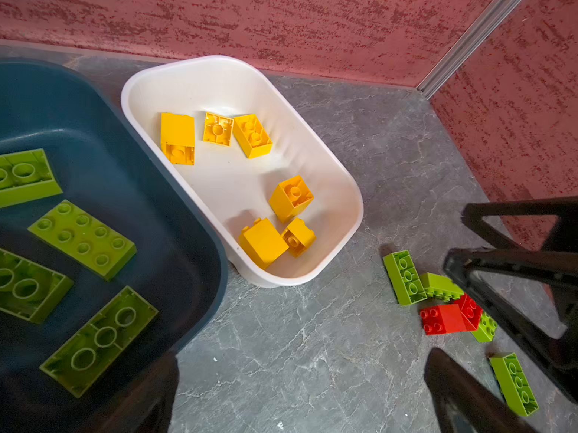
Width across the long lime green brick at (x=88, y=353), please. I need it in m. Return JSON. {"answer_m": 0.032}
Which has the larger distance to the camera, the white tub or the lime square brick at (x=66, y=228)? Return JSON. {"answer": "white tub"}
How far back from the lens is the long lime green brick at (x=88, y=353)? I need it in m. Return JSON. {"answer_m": 0.175}
